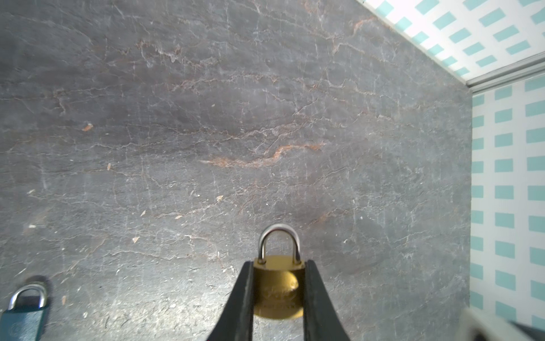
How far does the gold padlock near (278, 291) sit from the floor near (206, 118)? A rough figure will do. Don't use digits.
Eight inches.
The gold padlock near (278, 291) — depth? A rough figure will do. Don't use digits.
Three inches.
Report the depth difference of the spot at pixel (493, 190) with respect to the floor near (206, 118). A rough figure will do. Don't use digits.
Nine inches.
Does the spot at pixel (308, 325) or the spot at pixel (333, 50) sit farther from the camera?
The spot at pixel (333, 50).
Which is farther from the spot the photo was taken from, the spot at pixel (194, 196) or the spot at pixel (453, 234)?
The spot at pixel (453, 234).
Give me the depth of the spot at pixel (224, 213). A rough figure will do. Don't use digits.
Nine inches.
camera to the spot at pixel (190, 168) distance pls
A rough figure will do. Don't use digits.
Nine inches.
